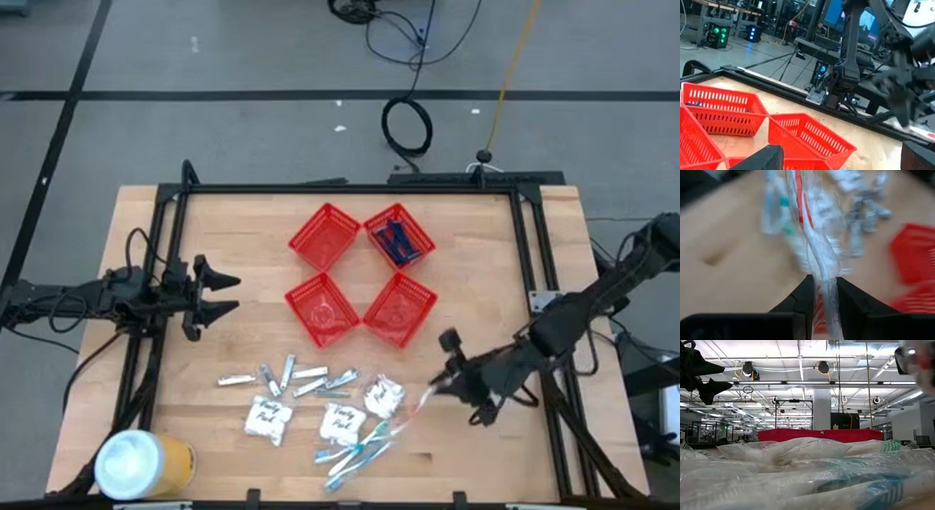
**Question:** How far are the fingers' ends from the baskets at (730,124) (m)? No need to be exact.
**Answer:** 0.38 m

